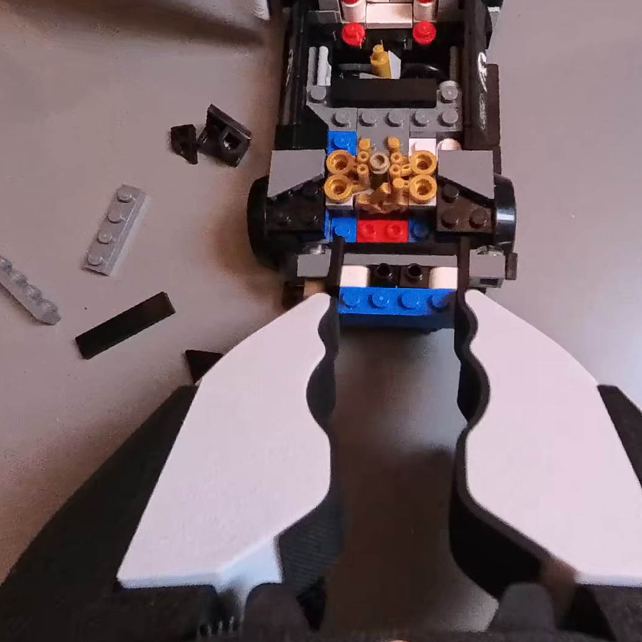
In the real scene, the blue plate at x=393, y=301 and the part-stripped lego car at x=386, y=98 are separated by three inches, point to point.
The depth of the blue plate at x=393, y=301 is five inches.
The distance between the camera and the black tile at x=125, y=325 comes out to seven inches.
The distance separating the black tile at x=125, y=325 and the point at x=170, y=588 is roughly five inches.
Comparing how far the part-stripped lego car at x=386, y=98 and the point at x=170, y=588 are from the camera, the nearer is the point at x=170, y=588.
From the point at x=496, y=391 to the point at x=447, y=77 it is five inches.
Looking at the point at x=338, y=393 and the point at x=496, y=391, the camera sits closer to the point at x=496, y=391.
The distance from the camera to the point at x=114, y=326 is seven inches.
